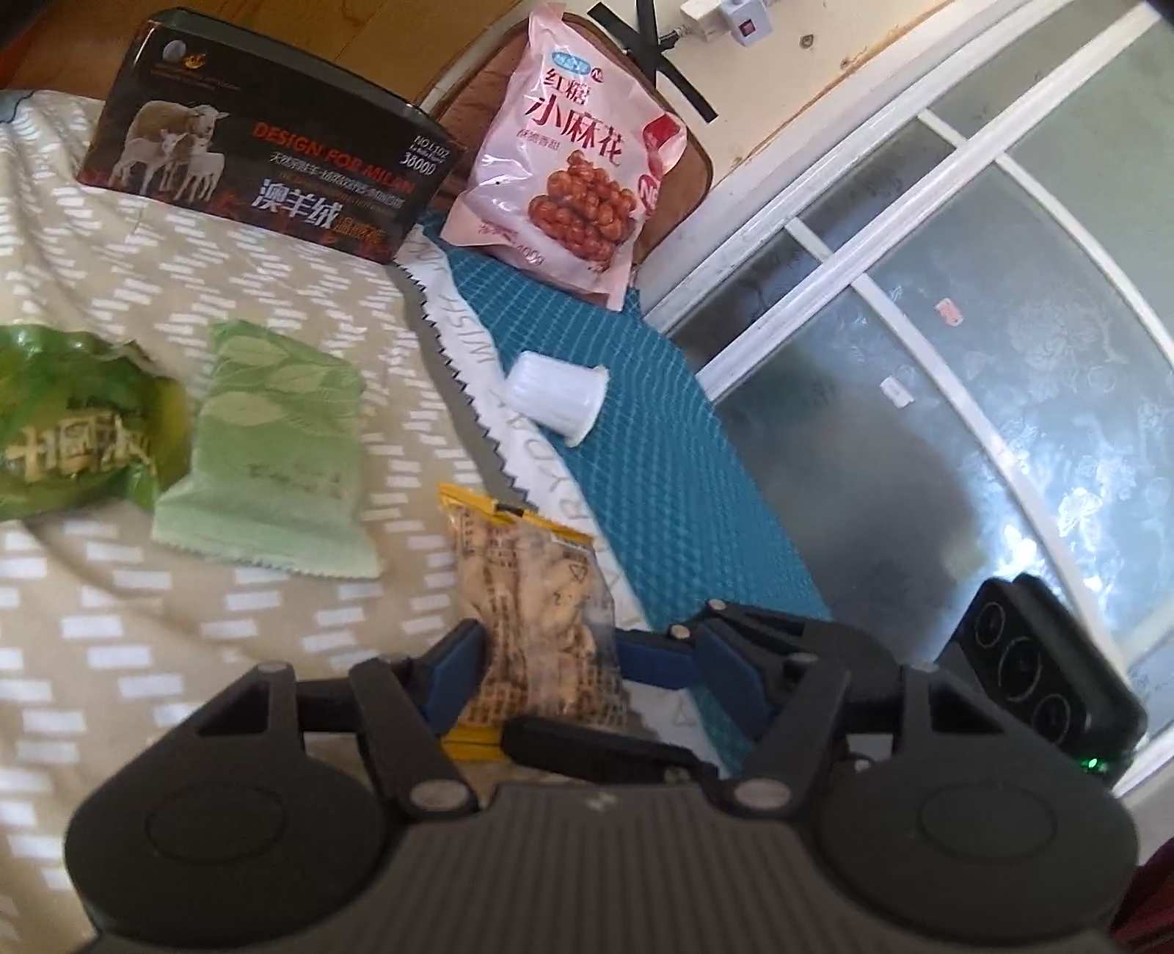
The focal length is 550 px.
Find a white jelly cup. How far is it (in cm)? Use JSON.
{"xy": [557, 396], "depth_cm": 26.9}
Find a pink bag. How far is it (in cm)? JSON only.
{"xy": [579, 161], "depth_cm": 37.8}
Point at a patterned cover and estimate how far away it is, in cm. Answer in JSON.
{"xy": [219, 624], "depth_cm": 10.8}
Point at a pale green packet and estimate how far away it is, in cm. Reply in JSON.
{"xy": [271, 456], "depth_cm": 12.7}
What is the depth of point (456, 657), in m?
0.11
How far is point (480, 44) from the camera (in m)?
0.33
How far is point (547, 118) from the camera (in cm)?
34.8
